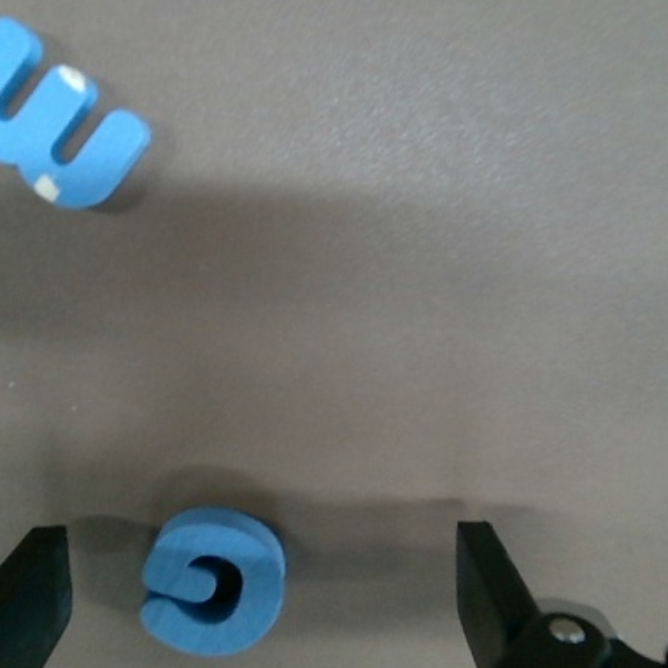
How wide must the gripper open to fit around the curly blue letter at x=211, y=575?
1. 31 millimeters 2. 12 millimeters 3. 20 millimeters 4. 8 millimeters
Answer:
1. 31 millimeters
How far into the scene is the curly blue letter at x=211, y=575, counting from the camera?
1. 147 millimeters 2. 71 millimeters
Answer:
1. 147 millimeters
